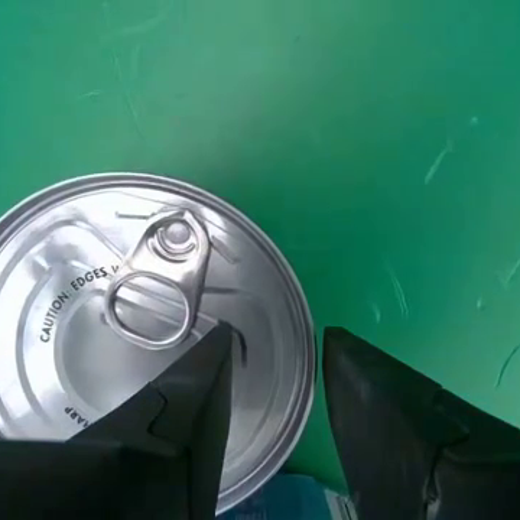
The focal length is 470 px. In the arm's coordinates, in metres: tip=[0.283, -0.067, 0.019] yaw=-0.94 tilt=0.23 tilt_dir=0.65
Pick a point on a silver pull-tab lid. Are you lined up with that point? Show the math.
Silver pull-tab lid: pixel (93, 295)
Spot straight below the gripper: (259, 335)
Error right in the picture ≈ -0.043 m
Error up in the picture ≈ 0.011 m
Picture right, in the arm's axes = (cos(yaw), sin(yaw)) = (cos(-0.94), sin(-0.94)) = (0.590, -0.808)
Picture up, in the arm's axes = (-sin(yaw), cos(yaw)) = (0.808, 0.590)
Move = error right × picture right + error up × picture up = -0.043 × (0.590, -0.808) + 0.011 × (0.808, 0.590) = (-0.016, 0.041) m
New position = tip + move = (0.283, -0.067) + (-0.016, 0.041) = (0.267, -0.026) m
Length of the move = √((-0.016)² + 0.041²) = 0.044 m
Lined up (within 0.02 m)? 0.044 ≥ 0.02, so no
